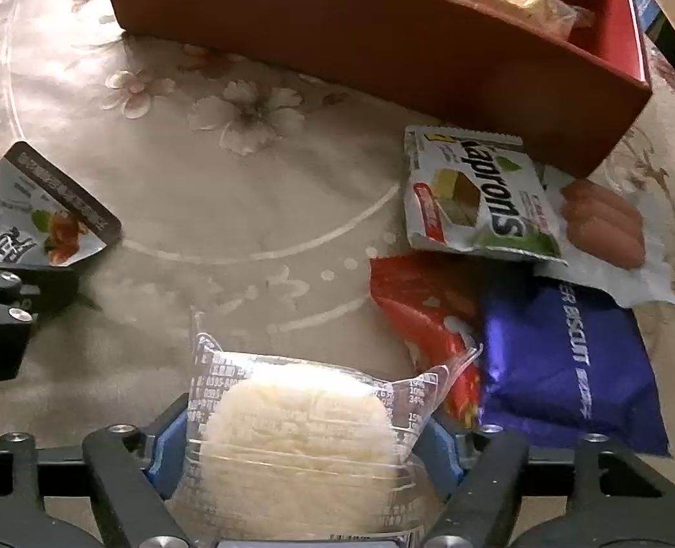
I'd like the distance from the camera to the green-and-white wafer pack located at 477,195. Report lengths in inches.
6.7 in, roughly.
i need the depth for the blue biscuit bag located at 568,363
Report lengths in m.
Somewhere near 0.143 m.
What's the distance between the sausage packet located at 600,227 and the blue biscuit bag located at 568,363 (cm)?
It comes to 7.1 cm.
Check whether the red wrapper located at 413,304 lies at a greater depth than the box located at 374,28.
No
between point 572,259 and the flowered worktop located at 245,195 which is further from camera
It would be the flowered worktop located at 245,195.
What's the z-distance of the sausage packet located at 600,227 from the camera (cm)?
18.0 cm.
